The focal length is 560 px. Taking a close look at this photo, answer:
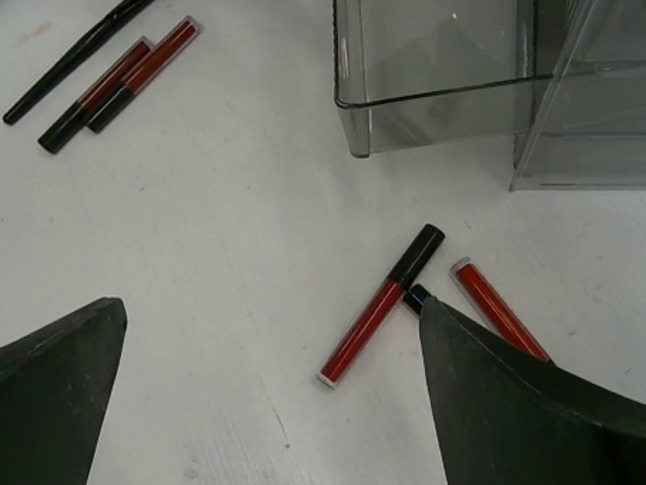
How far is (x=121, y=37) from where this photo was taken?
1.317ft

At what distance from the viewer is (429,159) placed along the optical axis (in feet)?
1.10

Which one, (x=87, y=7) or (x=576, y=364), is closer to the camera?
(x=576, y=364)

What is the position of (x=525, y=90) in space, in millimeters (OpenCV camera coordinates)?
(82, -62, 231)

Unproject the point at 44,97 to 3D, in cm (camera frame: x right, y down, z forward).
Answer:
(-20.2, -10.5, 39.5)

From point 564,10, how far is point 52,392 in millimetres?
231

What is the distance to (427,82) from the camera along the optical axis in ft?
1.15

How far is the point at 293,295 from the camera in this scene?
1.050 feet

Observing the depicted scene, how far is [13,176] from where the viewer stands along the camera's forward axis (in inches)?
14.87

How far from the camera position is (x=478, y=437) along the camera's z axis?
10.7 cm

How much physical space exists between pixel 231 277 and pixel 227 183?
0.06m

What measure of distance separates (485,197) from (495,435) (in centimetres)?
24.0

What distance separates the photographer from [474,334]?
0.12 meters

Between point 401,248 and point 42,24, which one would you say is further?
point 42,24

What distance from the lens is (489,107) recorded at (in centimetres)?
24.1

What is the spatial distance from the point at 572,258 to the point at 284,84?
0.20m

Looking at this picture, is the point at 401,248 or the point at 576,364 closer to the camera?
the point at 576,364
